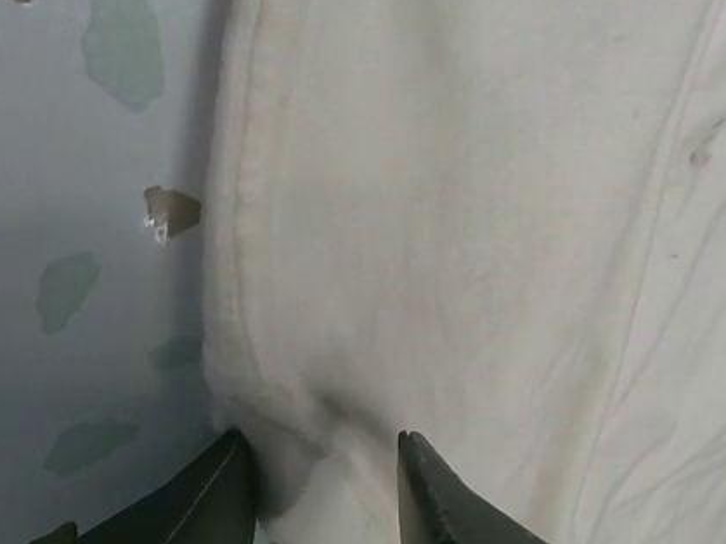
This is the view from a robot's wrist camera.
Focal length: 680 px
the point at [593, 330] rearward offset from the point at [16, 440] (centimetres): 9.9
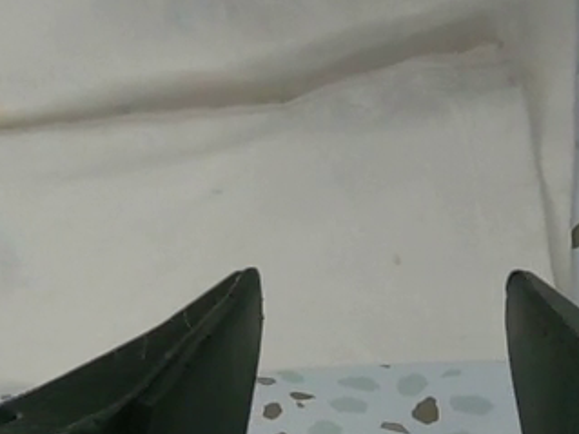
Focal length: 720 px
the point at [267, 304] rearward offset from the point at [207, 100] (centimetres): 6.0
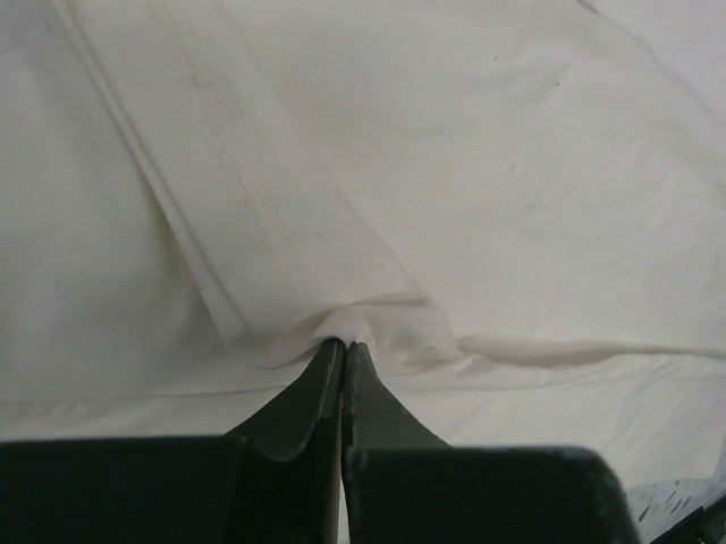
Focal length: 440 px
the point at [362, 336] rearward offset from the point at [343, 357] (centimetres): 4.6
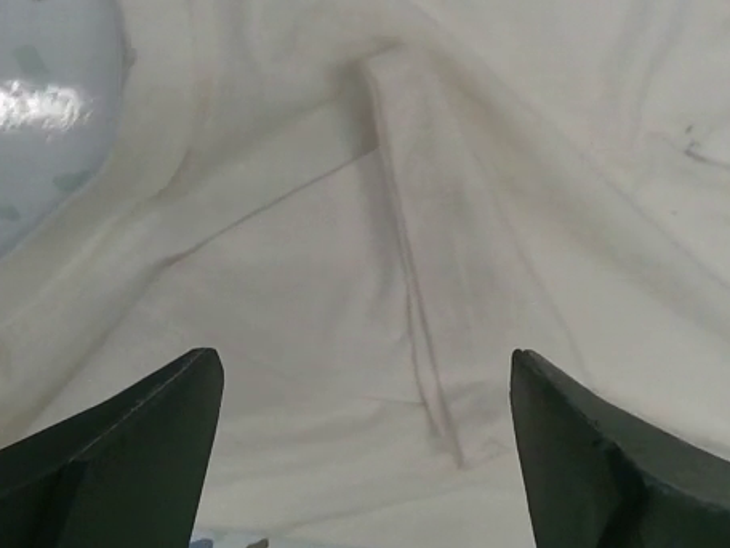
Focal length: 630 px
the point at [554, 125] rearward offset from the point at [111, 36] (centimetres): 5.5
